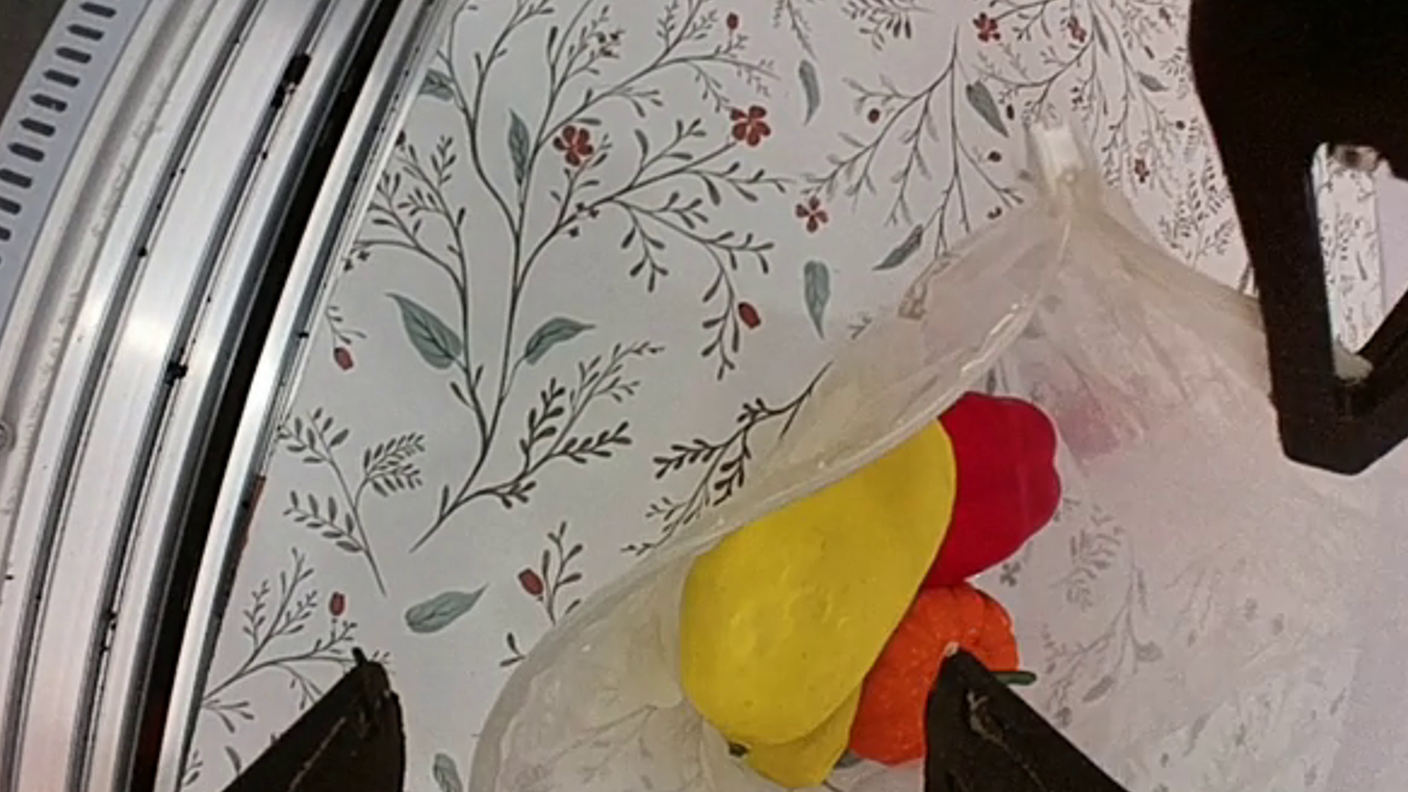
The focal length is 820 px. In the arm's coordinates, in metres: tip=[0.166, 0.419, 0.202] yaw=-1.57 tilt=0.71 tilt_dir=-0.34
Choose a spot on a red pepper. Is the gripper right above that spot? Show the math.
Red pepper: pixel (1003, 435)
Where the gripper would land: (505, 547)
Offset right in the picture ≈ 0.168 m
Offset up in the picture ≈ 0.034 m
Picture right, in the arm's axes = (cos(yaw), sin(yaw)) = (cos(-1.57), sin(-1.57)) = (0.001, -1.000)
Picture up, in the arm's axes = (-sin(yaw), cos(yaw)) = (1.000, 0.001)
Move = offset right · picture right + offset up · picture up = 0.168 · (0.001, -1.000) + 0.034 · (1.000, 0.001) = (0.034, -0.168) m
Target = tip + move = (0.166, 0.419) + (0.034, -0.168) = (0.200, 0.251) m
Length of the move = √(0.034² + (-0.168)²) = 0.171 m
Lined up (within 0.02 m)? 0.171 ≥ 0.02, so no
